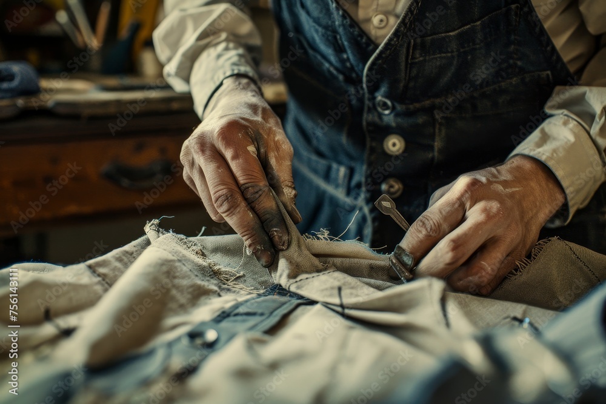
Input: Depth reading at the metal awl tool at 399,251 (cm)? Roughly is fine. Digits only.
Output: 58
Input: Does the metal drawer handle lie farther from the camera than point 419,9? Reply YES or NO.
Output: YES
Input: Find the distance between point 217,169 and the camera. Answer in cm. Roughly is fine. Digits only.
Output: 61
